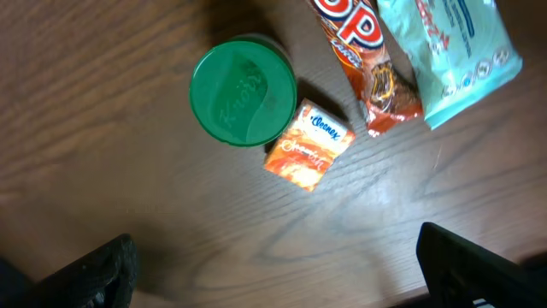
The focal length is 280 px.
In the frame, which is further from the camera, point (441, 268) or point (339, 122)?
point (339, 122)

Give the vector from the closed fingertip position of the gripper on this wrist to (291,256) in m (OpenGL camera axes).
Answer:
(0.026, -0.090, -0.238)

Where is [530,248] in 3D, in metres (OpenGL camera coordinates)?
(0.293, -0.108, -0.311)

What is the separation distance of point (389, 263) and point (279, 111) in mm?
264

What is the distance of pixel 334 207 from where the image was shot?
300 millimetres

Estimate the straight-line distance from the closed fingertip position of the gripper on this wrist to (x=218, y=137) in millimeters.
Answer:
100

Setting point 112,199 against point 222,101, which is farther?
point 112,199

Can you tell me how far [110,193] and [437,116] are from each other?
0.331m

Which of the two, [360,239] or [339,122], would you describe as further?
[360,239]

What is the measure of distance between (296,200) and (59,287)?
248mm

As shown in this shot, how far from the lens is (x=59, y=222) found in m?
0.327

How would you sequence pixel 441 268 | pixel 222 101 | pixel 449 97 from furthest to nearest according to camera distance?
pixel 449 97
pixel 222 101
pixel 441 268

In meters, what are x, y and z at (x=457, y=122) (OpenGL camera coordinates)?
(0.171, 0.027, -0.252)

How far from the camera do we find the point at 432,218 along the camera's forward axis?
30.0 centimetres

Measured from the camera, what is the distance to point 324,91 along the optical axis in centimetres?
24.6

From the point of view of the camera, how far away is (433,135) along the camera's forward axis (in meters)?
0.259

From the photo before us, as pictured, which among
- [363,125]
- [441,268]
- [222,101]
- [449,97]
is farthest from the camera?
[363,125]

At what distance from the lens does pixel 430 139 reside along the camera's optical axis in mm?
261

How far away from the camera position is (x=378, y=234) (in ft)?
1.027

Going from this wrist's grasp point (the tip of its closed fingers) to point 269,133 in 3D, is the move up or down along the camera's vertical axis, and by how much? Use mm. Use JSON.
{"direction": "up", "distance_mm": 47}

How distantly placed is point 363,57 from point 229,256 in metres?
0.265

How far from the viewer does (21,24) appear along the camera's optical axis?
23.3 centimetres

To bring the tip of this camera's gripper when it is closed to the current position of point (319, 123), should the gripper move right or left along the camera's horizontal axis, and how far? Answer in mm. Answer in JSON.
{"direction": "right", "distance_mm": 39}

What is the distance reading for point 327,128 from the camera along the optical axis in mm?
225

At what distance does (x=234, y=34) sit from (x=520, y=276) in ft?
0.742

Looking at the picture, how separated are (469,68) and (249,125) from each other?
6.56 inches

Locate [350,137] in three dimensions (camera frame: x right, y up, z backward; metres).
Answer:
(0.066, 0.013, -0.230)
